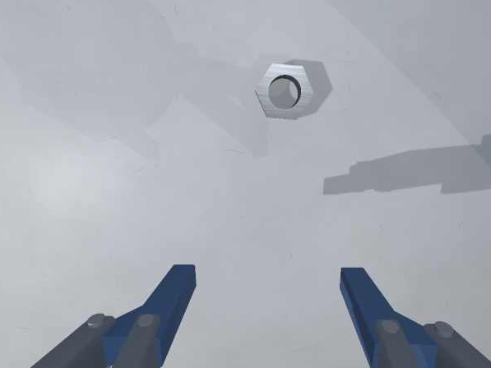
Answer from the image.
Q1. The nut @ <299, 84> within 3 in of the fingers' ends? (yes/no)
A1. no

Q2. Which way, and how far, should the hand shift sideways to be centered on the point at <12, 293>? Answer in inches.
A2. left: 8.0

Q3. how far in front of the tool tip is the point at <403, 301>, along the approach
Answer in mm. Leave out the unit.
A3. 94

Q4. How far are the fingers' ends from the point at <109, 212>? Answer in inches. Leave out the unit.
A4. 5.8

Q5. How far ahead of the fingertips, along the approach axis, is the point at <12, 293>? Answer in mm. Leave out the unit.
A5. 83

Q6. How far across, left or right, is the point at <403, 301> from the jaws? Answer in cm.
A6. right: 10.8

